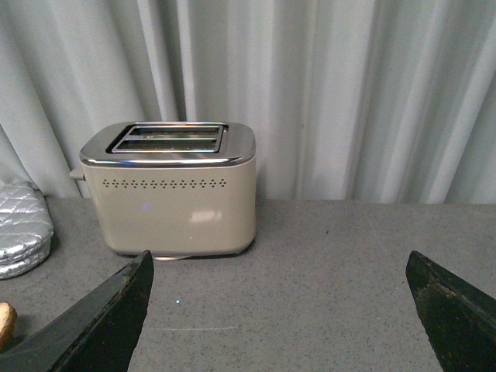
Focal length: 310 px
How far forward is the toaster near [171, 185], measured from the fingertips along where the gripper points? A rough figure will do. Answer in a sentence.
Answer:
The approach-axis offset between the TCP and the toaster near [171, 185] is 29 cm.
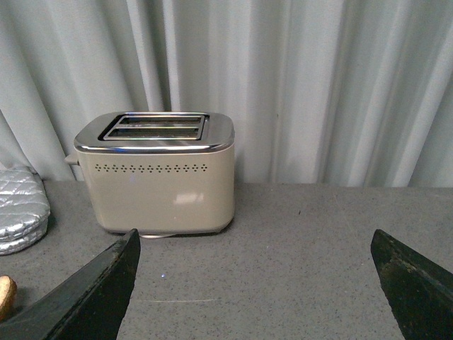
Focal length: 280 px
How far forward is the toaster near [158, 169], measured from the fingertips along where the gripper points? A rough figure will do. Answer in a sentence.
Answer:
The approach-axis offset between the TCP and the toaster near [158, 169] is 29 cm.
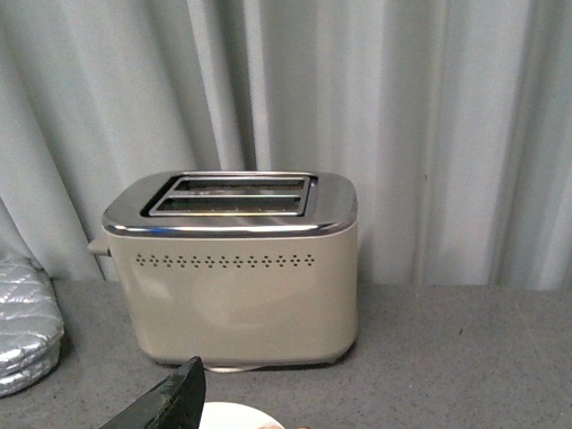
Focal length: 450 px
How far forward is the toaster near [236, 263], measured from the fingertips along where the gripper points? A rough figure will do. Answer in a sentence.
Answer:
The approach-axis offset between the TCP and the toaster near [236, 263] is 29 cm.
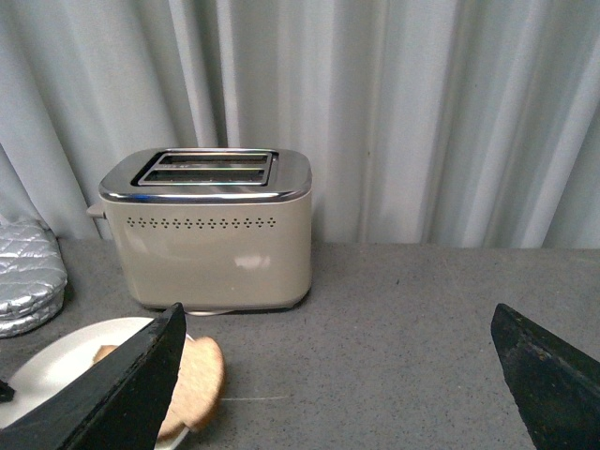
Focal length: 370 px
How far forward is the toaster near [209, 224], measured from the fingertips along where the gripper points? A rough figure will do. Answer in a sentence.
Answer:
The approach-axis offset between the TCP and the toaster near [209, 224] is 29 cm.
